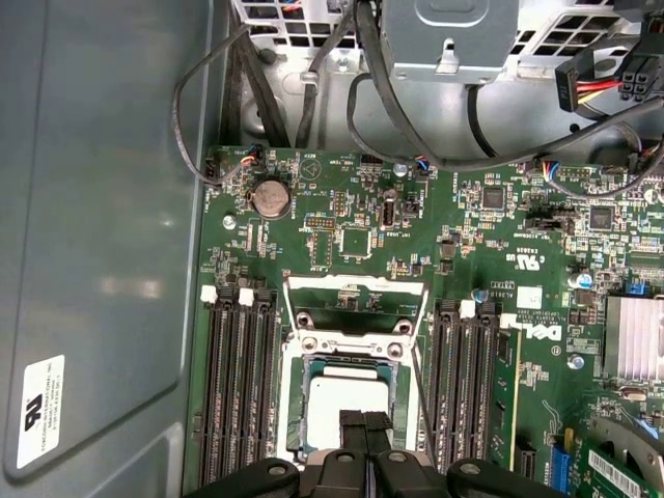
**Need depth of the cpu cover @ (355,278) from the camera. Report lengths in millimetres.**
227 mm

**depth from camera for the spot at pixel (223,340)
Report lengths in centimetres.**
23 cm

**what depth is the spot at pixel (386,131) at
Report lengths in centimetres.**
24 cm

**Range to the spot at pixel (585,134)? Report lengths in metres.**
0.21 m

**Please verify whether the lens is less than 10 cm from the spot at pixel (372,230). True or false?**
False

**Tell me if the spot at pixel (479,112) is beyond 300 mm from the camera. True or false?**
False

